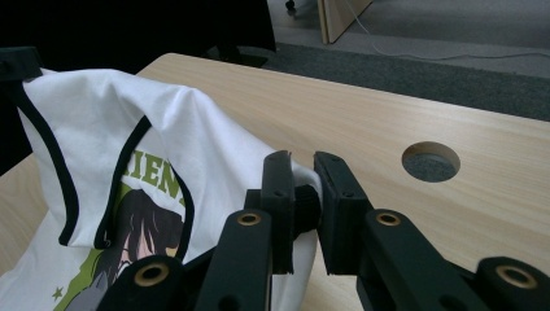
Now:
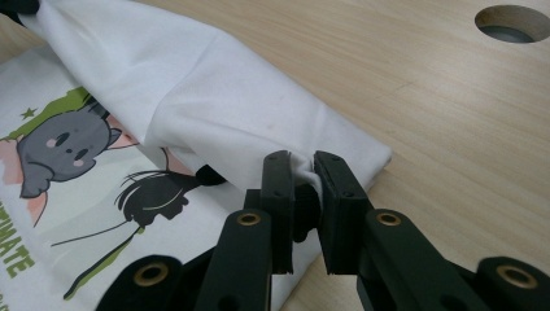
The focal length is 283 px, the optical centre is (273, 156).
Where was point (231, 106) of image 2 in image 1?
hidden
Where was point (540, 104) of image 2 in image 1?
[451, 245]
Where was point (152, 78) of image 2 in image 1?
hidden
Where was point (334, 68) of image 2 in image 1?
hidden
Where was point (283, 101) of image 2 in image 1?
hidden
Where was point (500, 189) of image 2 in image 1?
out of view
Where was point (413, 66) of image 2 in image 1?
hidden
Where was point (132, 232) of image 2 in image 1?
out of view
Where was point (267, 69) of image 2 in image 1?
hidden
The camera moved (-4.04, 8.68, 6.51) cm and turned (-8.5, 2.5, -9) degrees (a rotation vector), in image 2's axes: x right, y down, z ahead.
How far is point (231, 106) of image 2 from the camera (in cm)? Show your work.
Same point in image 1: hidden, so can't triangulate
Depth ≈ 15.3 cm
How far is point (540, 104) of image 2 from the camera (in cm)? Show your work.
Same point in image 1: (451, 245)
Lens distortion: small
Corrected for the turn = (451, 245) rotated by (8.5, -2.5, 9) degrees = (416, 223)
Parallax in x = 416 - 540 = -124 px
Pixels from centre = 416 - 273 = 143 px
Depth = (focal length · move right - pixels from centre · move ahead) / parallax = (283 · (-4.04) - 143 · 6.51) / (-124) = (-1143.32 - 930.93) / (-124) = -2074.25 / (-124) = 16.7 cm
